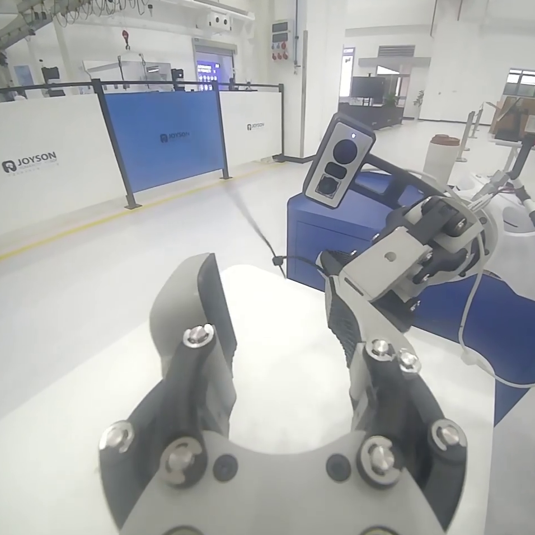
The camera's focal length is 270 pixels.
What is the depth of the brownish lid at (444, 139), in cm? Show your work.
Physical size: about 7.1 cm
Edge pixels: (431, 138), (459, 141)
Size in pixels = sqrt((459 - 431)^2 + (141 - 138)^2) = 28 px
Depth = focal length * physical size / size in pixels = 270 * 7.1 / 28 = 68.5 cm
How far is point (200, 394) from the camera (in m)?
0.08
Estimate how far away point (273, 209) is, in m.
2.82
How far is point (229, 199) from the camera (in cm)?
307.0
